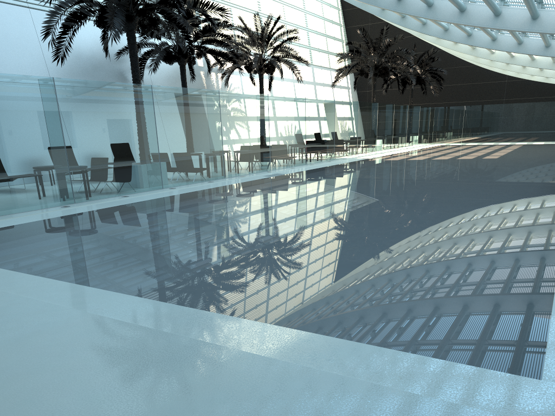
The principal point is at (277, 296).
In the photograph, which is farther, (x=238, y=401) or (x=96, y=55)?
(x=96, y=55)

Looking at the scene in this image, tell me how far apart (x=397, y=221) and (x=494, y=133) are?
104 feet

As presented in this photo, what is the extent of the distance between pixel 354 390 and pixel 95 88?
10.7 metres

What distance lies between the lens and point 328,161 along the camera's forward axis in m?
21.7

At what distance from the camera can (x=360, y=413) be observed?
8.42 ft

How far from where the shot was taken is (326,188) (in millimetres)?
12475

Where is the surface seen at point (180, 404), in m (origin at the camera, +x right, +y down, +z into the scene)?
(-0.55, 0.62, 2.70)

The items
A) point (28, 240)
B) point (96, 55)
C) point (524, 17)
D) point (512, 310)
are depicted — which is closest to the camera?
point (512, 310)

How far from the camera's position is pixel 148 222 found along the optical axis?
8.53 meters

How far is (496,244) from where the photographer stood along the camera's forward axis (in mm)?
6199

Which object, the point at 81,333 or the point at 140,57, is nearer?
the point at 81,333

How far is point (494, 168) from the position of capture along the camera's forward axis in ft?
53.6

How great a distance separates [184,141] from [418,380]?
12246 mm

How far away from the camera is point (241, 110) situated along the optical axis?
51.3ft

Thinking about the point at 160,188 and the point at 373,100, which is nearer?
the point at 160,188

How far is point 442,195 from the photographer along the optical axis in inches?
416

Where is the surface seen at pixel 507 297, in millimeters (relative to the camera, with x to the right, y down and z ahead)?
(2096, 11, 4315)

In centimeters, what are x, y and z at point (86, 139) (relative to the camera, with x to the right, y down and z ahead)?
(-437, -359, 1084)

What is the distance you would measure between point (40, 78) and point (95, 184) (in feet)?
7.93

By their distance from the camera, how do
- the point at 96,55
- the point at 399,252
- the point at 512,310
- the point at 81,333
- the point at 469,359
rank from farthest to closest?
the point at 96,55
the point at 399,252
the point at 512,310
the point at 81,333
the point at 469,359

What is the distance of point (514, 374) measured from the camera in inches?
118

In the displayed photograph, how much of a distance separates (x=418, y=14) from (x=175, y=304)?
45.0 feet

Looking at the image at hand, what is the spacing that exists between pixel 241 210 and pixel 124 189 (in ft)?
13.7
